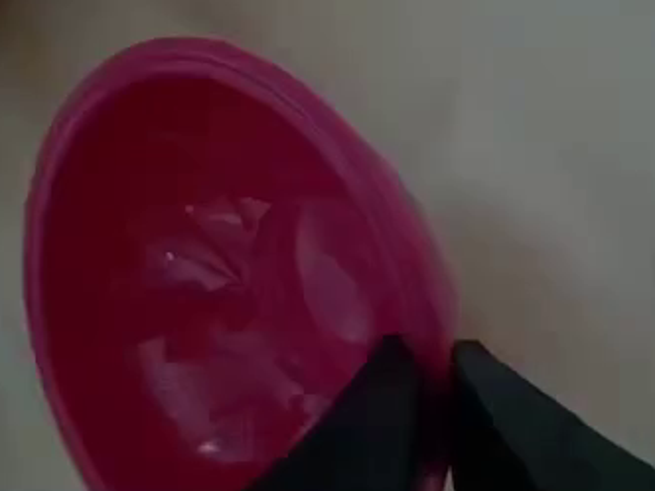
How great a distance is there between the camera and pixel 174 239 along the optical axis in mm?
156

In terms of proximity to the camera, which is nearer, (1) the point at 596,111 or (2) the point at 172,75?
(2) the point at 172,75

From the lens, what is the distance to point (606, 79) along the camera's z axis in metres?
0.16

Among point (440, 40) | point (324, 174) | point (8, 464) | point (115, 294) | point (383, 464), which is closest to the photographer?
point (383, 464)

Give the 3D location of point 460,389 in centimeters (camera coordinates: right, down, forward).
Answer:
(1.7, 1.9, 8.2)

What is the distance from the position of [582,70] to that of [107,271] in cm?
13.2

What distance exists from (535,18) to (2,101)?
221 mm

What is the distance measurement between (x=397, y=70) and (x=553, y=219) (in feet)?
0.21

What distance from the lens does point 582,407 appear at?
16.3 centimetres

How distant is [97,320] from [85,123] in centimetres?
4.7

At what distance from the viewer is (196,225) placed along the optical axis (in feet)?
0.51

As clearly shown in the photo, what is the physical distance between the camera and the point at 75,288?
6.23 inches

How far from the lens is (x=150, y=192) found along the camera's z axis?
0.506 ft

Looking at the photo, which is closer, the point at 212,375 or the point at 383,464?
the point at 383,464

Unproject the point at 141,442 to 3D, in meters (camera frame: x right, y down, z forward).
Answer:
(-0.044, 0.047, 0.155)

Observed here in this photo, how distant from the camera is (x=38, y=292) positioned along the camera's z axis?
0.519 feet

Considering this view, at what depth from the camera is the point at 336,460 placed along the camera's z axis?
0.06 metres

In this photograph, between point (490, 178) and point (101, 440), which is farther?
point (490, 178)

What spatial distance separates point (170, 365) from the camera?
0.521 ft

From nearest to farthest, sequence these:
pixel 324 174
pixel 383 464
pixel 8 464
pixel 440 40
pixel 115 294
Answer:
pixel 383 464
pixel 324 174
pixel 115 294
pixel 440 40
pixel 8 464

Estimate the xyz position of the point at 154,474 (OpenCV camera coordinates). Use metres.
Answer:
(-0.040, 0.053, 0.152)

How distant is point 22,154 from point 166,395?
16.0 centimetres

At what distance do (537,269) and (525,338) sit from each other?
19 mm
